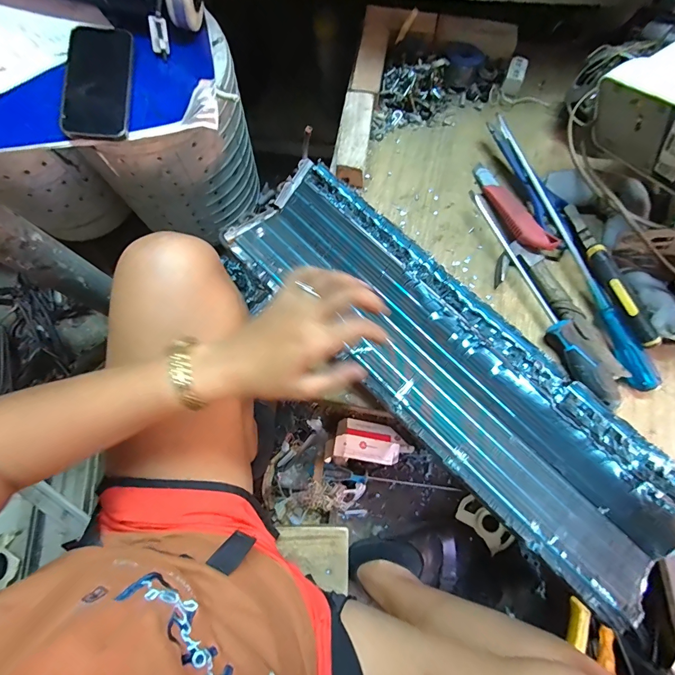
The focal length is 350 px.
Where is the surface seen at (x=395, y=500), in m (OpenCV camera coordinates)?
(0.115, 0.327, 0.707)

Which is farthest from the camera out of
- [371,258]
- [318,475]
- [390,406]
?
[318,475]

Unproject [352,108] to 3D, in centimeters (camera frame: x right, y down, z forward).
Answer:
(2.1, -31.3, 49.1)

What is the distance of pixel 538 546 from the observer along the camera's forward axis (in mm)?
355

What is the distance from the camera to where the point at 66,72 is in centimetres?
48.2

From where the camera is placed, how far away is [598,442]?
0.370 metres

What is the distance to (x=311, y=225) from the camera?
0.452 metres

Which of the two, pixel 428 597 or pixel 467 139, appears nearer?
pixel 428 597

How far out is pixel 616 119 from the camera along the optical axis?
1.310 ft

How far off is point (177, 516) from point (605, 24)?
102.5 cm

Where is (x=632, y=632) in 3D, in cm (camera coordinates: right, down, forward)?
(44.7, 44.8, 53.6)

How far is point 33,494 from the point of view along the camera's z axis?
2.141 feet

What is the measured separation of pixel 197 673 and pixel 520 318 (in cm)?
46.1

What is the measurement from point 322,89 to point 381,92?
11.69 inches

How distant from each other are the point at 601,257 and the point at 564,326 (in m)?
0.102

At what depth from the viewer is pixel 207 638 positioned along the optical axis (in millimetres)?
244

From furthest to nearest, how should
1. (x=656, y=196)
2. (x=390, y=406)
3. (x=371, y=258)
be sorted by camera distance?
1. (x=656, y=196)
2. (x=371, y=258)
3. (x=390, y=406)

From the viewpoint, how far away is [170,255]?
363mm

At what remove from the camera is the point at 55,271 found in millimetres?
476

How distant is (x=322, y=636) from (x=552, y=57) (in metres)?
0.877

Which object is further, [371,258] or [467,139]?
[467,139]

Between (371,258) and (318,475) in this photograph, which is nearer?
(371,258)

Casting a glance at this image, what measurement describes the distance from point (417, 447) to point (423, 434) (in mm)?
363
